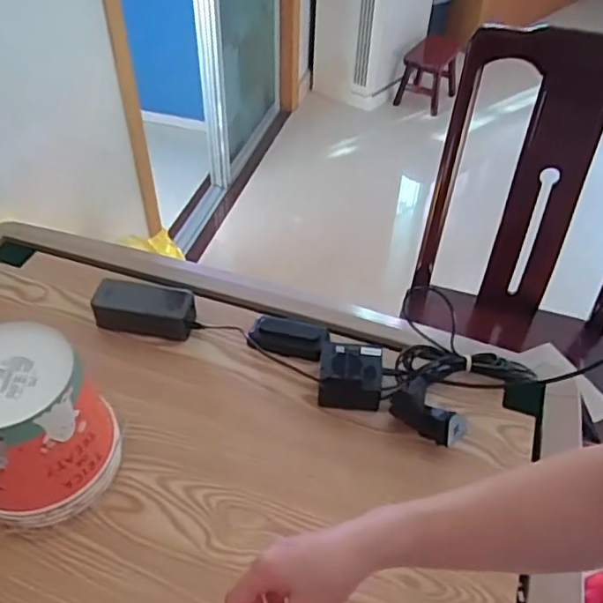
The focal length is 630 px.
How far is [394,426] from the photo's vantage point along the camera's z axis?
0.765m

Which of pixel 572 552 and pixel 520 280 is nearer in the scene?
pixel 572 552

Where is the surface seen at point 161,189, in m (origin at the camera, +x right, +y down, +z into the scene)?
(-0.593, -0.477, 2.657)

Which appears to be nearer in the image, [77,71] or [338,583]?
[338,583]

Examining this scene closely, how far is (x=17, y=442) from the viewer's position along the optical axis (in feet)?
1.894

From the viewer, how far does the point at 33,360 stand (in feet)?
2.043

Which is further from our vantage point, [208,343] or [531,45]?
[531,45]

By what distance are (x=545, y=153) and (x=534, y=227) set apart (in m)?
0.158

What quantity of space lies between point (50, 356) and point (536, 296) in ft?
3.578

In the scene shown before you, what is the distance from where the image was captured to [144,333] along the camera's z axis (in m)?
0.850

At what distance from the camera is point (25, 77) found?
4.299 feet

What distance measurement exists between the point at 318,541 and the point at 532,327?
1.099 m

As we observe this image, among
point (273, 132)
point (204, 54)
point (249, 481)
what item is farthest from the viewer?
point (273, 132)

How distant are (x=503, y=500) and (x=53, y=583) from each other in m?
0.451

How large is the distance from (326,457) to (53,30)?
1045 millimetres

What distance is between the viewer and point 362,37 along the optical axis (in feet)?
8.776

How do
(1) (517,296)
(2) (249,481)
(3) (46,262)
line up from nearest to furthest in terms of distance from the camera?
1. (2) (249,481)
2. (3) (46,262)
3. (1) (517,296)

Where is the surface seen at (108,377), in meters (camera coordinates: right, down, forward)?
(-0.247, 0.098, 0.802)

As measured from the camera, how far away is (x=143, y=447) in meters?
0.736

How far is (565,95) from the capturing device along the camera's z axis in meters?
1.144

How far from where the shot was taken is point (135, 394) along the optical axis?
78.9 cm

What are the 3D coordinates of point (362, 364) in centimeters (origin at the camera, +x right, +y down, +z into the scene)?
(7.5, 7.7, 76.9)

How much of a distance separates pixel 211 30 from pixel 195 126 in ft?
1.442
